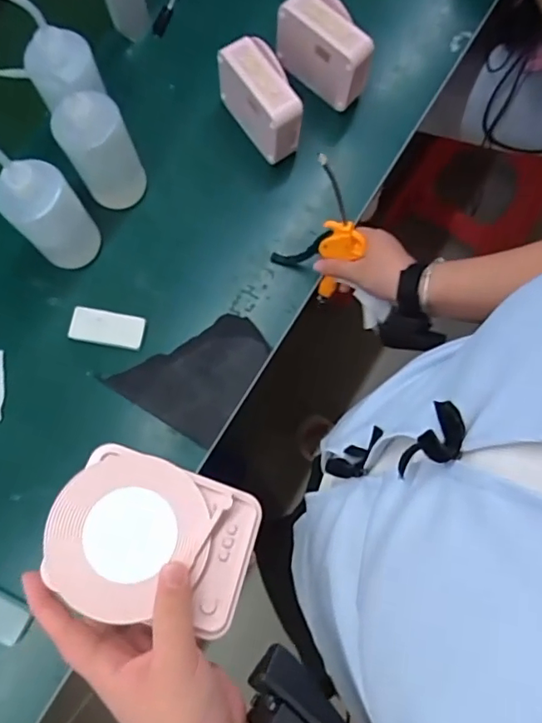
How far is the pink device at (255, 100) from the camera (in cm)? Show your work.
Edges: (229, 44), (291, 154)
Real size ≈ 16.7 cm
Size in the image = √((291 - 229)² + (154 - 44)²) = 126 px
Focal length ≈ 540 px
Depth = focal length · real size / size in the image = 540 · 16.7 / 126 = 71.6 cm
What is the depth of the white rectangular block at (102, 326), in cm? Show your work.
Edges: (70, 322), (143, 335)
Real size ≈ 9.5 cm
Size in the image = √((143 - 70)² + (335 - 322)²) = 74 px
Depth = focal length · real size / size in the image = 540 · 9.5 / 74 = 69.3 cm
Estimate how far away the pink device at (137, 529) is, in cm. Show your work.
Edges: (48, 513), (245, 579)
Real size ≈ 14.0 cm
Size in the image = √((245 - 48)² + (579 - 513)²) = 208 px
Depth = focal length · real size / size in the image = 540 · 14.0 / 208 = 36.3 cm
